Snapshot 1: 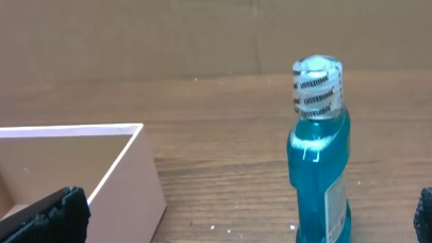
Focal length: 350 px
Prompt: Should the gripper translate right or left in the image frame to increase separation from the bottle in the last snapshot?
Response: left

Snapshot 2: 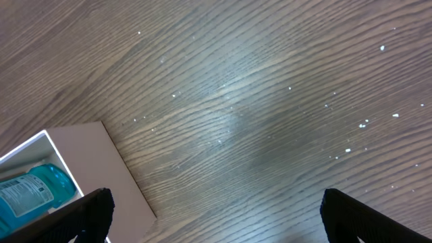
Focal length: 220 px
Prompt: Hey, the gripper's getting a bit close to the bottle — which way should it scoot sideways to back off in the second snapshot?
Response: right

